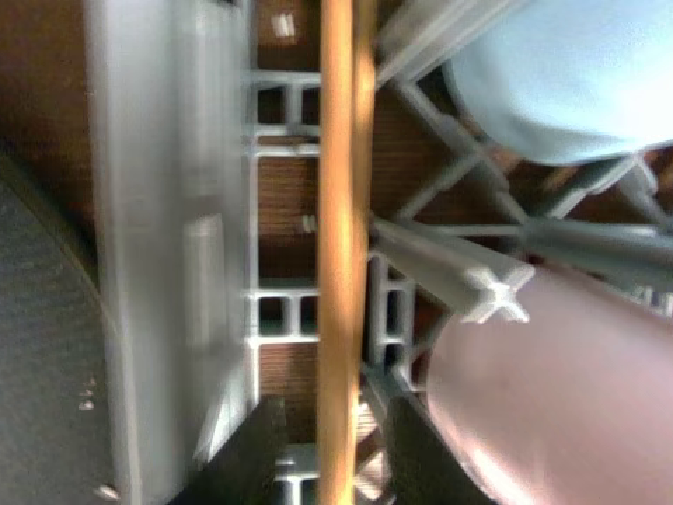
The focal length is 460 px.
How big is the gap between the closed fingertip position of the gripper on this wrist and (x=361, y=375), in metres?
0.06

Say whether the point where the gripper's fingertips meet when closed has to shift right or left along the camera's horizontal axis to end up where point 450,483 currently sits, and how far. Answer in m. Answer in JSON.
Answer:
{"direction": "right", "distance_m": 0.018}

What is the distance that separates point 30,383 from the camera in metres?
0.16

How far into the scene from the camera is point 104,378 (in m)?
0.16

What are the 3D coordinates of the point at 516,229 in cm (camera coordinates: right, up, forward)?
(6.1, 0.8, 15.6)

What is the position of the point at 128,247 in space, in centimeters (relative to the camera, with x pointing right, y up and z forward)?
(-2.8, 0.1, 6.0)

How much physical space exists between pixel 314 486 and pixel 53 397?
99 millimetres

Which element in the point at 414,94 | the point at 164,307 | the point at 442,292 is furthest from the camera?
the point at 414,94

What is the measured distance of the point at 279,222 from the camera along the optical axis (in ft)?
0.52

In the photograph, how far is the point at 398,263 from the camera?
4.67 inches

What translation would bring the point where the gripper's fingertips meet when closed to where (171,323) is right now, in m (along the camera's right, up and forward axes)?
(-0.021, 0.025, -0.030)

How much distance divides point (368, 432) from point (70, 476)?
111 millimetres

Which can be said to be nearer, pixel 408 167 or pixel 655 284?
pixel 655 284

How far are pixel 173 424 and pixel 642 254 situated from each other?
10.8 centimetres

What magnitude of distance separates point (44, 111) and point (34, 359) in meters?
0.09

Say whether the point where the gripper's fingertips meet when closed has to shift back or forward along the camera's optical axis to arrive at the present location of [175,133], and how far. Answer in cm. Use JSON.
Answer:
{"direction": "back", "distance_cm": 3.3}

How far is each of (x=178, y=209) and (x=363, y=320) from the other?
0.339 feet

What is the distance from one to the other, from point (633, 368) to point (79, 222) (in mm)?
161

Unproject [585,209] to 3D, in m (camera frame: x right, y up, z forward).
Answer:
(0.092, 0.016, 0.169)

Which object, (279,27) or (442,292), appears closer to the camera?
(442,292)

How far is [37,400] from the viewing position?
6.21 inches

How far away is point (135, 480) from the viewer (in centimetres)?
6.5

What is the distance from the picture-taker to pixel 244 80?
0.14 meters

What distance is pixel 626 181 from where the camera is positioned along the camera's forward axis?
0.16 metres

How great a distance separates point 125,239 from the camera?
60mm

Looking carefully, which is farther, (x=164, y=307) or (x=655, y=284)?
(x=655, y=284)

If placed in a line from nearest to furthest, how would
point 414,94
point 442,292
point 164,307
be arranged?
point 164,307
point 442,292
point 414,94
